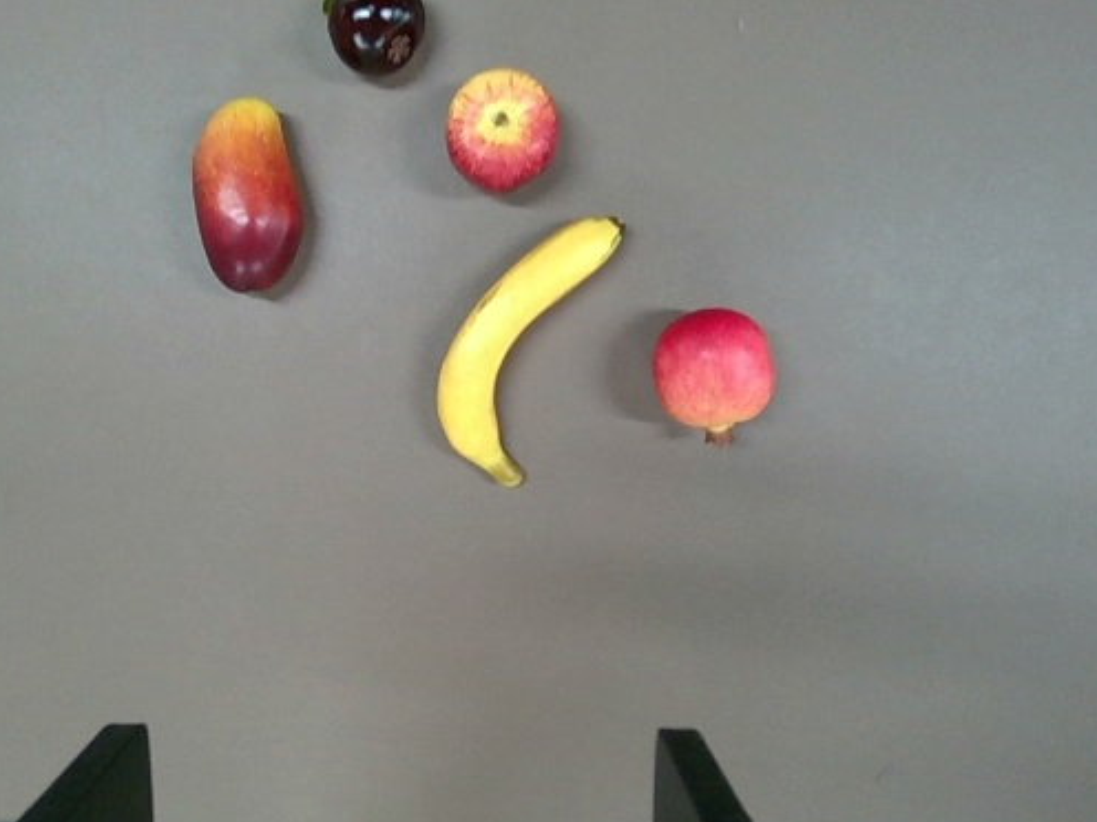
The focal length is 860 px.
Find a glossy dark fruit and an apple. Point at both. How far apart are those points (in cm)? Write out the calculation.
Glossy dark fruit: at (377, 9), depth ≈ 51.3 cm
Apple: at (500, 129), depth ≈ 51.2 cm
Difference across the image ≈ 10.4 cm
Depth difference = 51.3 − 51.2 = 0.1 cm
Distance = √(difference across the image² + depth difference²) = √(10.4² + 0.1²) = 10.4 cm
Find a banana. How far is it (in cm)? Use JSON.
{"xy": [578, 250], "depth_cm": 55.0}
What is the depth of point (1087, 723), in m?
0.622
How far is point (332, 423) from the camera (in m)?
0.609
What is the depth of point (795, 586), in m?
0.614
